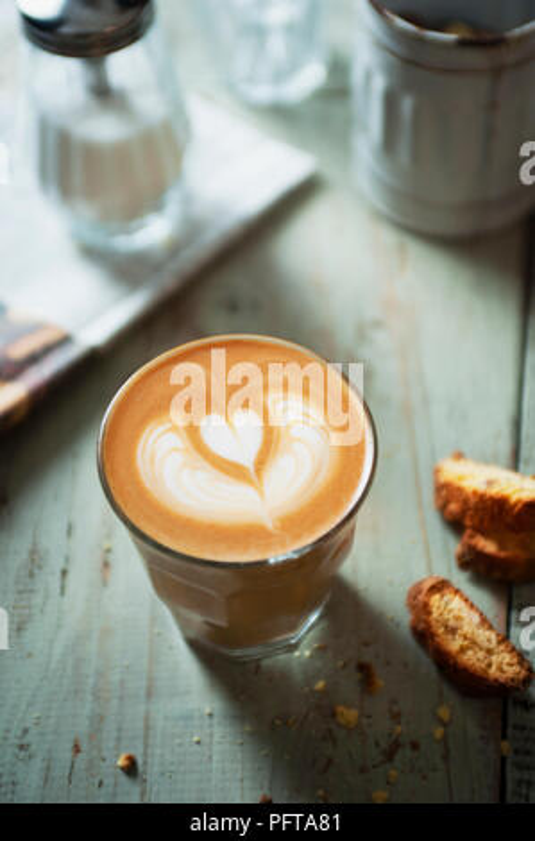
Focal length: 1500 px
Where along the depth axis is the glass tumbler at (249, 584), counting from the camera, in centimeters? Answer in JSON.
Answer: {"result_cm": 45.4}
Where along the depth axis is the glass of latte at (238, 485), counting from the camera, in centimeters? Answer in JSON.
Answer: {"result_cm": 47.0}
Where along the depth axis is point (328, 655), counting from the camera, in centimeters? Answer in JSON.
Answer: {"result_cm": 50.8}
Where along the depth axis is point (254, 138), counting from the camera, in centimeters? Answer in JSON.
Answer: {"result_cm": 65.9}
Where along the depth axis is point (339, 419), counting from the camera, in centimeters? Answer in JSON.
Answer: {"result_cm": 48.0}
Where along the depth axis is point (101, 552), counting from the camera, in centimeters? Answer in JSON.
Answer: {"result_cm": 53.3}
